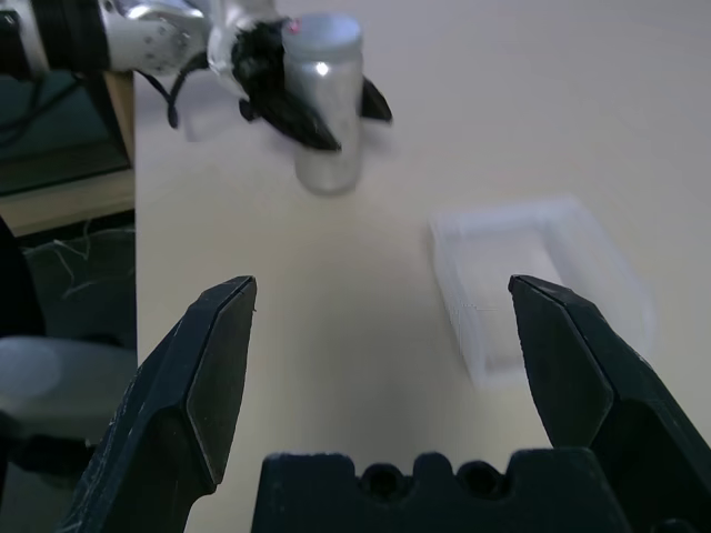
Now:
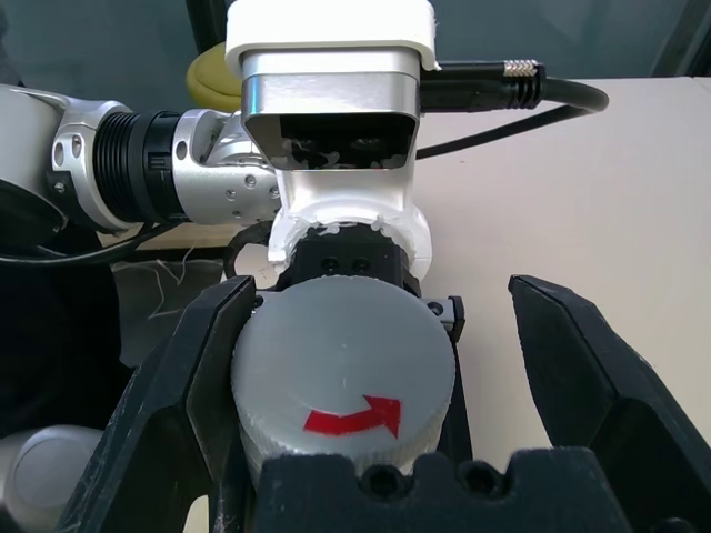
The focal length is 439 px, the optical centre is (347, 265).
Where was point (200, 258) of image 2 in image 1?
[103, 228]
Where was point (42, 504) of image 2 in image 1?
[29, 402]
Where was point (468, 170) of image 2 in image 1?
hidden
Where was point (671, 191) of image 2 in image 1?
[501, 49]
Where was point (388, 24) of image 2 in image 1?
out of view
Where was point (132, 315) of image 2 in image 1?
[44, 299]
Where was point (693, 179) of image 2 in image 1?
[516, 39]
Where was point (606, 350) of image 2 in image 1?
on the gripper
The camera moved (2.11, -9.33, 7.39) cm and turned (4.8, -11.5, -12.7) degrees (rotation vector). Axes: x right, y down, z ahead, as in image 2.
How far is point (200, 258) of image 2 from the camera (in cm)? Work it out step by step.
Same point in image 1: (103, 228)
Lens distortion: small
Corrected for the turn = (103, 228) rotated by (-4.8, 11.5, 12.7) degrees = (217, 227)
Parallax in y = 227 − 258 = -31 px
Pixels from centre = 227 − 265 = -38 px
Depth = (focal length × move down − pixels from centre × move ahead) ÷ parallax = (439 × (-9.33) − (-38) × 7.39) ÷ (-31) = (-4095.87 − (-280.82)) ÷ (-31) = -3815.05 ÷ (-31) = 123.1 cm
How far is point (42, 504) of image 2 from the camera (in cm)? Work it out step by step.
Same point in image 1: (29, 402)
Lens distortion: small
Corrected for the turn = (29, 402) rotated by (-4.8, 11.5, 12.7) degrees = (119, 366)
Parallax in y = 366 − 504 = -138 px
Pixels from centre = 366 − 265 = 101 px
Depth = (focal length × move down − pixels from centre × move ahead) ÷ parallax = (439 × (-9.33) − 101 × 7.39) ÷ (-138) = (-4095.87 − 746.39) ÷ (-138) = -4842.26 ÷ (-138) = 35.1 cm
